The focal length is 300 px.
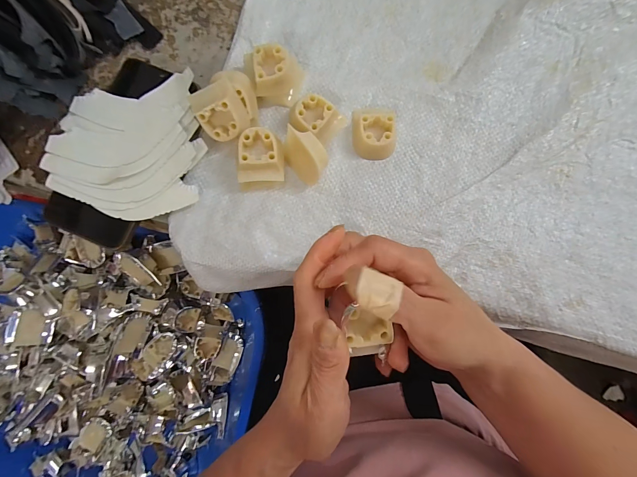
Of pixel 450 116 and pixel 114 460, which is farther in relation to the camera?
pixel 114 460

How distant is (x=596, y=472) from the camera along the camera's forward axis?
18.8 centimetres

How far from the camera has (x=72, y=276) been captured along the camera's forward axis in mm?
350

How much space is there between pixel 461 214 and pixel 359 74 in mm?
159

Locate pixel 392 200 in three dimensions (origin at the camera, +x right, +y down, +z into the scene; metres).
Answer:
(0.065, -0.034, 0.266)

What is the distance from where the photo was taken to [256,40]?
282mm

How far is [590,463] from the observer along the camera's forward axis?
0.623 feet

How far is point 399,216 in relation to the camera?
0.263 m

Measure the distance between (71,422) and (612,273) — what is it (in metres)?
0.579

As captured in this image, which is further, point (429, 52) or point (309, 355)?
point (429, 52)

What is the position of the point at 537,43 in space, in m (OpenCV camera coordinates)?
(0.201, -0.180, 0.277)

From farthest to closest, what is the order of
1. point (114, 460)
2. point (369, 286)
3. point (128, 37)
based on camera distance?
point (114, 460) → point (128, 37) → point (369, 286)

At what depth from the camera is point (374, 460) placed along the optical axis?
0.798 ft

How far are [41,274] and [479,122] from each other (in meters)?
0.518

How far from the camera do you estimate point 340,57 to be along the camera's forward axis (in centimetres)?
28.3

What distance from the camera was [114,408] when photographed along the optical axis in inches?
15.20

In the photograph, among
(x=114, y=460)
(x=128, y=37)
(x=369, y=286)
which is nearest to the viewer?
(x=369, y=286)

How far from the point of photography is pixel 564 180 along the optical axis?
0.877 ft

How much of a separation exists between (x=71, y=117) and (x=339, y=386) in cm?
31.3

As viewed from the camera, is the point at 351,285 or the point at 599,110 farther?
the point at 599,110

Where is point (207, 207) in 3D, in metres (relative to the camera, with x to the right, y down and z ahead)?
(-0.097, -0.027, 0.264)

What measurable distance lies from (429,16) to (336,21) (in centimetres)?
8.9

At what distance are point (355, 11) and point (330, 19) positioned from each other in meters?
0.025
